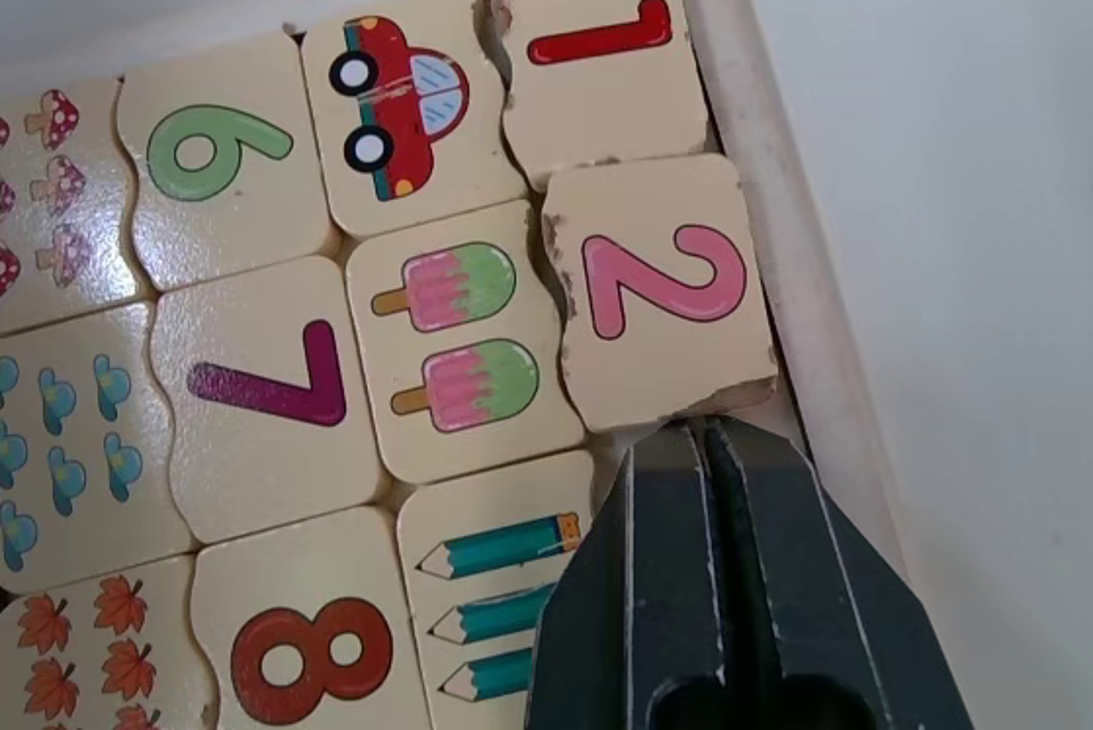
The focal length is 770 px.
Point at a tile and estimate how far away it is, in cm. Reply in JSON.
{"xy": [255, 351], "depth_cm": 10.4}
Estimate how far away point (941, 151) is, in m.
0.106
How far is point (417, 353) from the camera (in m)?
0.103
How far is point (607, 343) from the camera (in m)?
0.101
